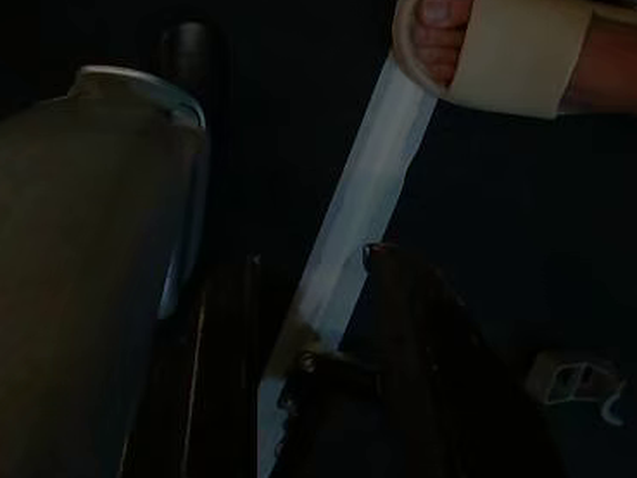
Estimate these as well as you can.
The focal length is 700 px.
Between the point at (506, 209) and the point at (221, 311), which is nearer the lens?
point at (221, 311)

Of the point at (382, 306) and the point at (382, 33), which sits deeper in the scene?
point at (382, 33)

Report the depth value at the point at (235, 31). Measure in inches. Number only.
23.8

